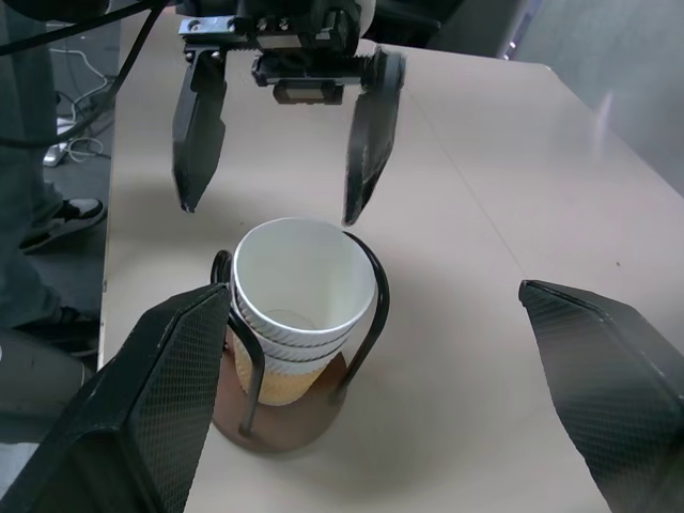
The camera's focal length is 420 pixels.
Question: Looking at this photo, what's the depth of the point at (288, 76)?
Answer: 19.9cm

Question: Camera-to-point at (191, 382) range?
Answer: 7.6cm

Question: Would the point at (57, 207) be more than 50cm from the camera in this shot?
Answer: Yes

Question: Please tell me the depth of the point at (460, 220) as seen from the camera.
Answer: 47.3cm

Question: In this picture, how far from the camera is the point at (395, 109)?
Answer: 17.4cm

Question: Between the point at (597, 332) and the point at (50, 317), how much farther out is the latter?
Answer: 87.6cm

